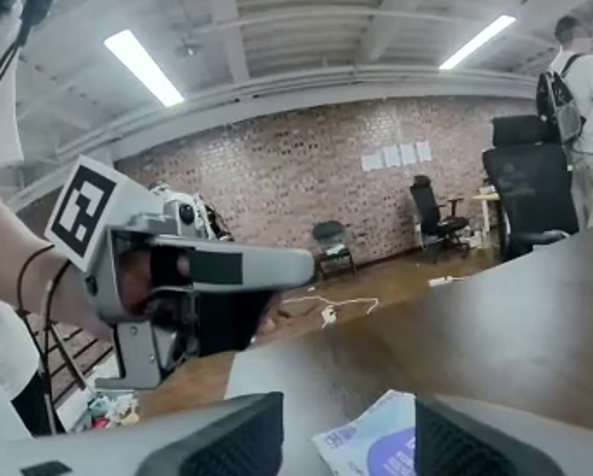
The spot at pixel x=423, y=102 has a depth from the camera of 3.55m.
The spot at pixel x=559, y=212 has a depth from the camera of 0.88m.
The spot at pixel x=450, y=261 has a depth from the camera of 2.83m.
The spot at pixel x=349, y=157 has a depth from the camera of 3.55m.
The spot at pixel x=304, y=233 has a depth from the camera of 3.59m.
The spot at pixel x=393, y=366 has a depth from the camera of 0.29m.
